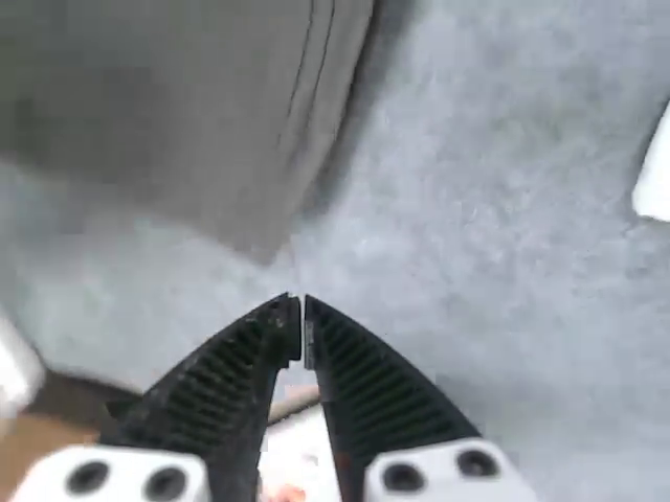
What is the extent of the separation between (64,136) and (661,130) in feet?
0.71

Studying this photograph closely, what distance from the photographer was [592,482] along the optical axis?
0.28m

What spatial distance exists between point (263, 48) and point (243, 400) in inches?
4.72

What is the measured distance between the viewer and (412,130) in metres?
0.17

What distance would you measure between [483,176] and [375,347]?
0.333ft

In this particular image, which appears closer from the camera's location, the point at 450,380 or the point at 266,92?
the point at 266,92

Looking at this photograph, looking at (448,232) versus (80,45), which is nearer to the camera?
(80,45)

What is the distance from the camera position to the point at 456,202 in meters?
0.19

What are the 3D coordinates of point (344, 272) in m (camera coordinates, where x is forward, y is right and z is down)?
(0.210, 0.007, 0.012)

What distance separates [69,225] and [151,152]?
0.05 metres

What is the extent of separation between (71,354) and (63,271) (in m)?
0.05

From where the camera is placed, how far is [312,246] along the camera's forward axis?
204 millimetres

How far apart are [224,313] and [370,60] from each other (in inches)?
5.16

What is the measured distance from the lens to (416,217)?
7.65 inches

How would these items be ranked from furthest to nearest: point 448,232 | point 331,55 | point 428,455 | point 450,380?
point 450,380
point 448,232
point 331,55
point 428,455

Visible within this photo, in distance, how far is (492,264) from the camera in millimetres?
205

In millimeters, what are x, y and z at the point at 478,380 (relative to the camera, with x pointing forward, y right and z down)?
(241, 76, 68)

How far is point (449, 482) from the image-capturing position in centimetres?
7.2

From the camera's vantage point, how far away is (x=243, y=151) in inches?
7.19

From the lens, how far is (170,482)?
2.91 inches

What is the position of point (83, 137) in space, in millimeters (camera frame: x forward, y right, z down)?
(183, -94, -41)

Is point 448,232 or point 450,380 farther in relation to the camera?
point 450,380

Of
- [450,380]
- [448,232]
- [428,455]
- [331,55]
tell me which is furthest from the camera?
[450,380]
